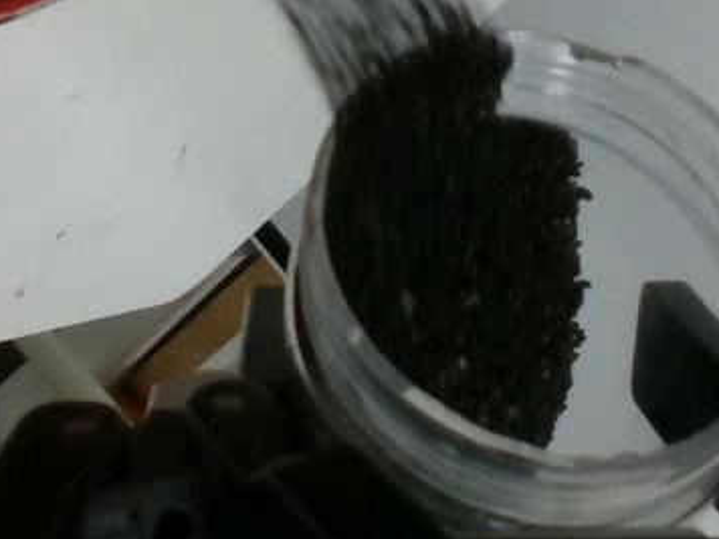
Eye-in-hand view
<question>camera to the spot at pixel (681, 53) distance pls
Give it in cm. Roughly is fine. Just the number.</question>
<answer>101</answer>
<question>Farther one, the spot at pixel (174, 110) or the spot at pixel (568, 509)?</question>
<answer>spot at pixel (174, 110)</answer>
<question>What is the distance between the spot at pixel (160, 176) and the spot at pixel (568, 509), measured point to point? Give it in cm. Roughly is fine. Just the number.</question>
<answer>47</answer>
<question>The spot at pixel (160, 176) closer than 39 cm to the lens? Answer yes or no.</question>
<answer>no</answer>
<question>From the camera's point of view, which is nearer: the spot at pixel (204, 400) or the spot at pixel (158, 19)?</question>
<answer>spot at pixel (204, 400)</answer>
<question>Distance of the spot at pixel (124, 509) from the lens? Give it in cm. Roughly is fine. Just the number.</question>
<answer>14</answer>
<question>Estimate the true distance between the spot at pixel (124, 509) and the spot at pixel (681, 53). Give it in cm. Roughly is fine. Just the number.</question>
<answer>94</answer>
